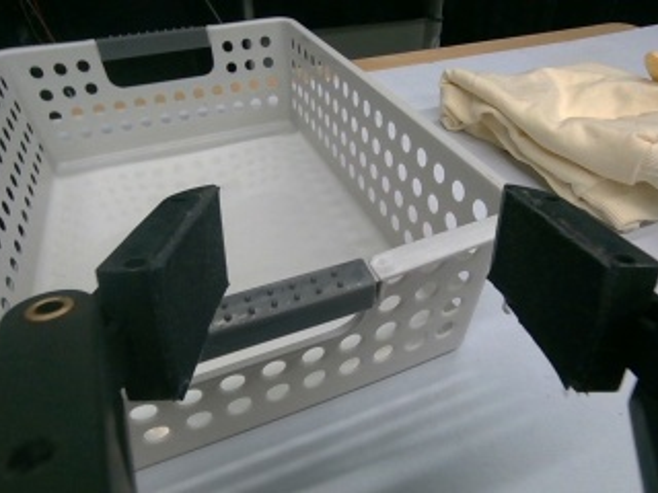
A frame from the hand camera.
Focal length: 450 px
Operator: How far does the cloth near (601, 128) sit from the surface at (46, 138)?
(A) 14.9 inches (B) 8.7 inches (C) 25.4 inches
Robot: A
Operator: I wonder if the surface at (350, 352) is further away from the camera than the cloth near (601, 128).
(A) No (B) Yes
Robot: A
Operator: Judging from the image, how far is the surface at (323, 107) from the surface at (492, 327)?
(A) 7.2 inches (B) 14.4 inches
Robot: A
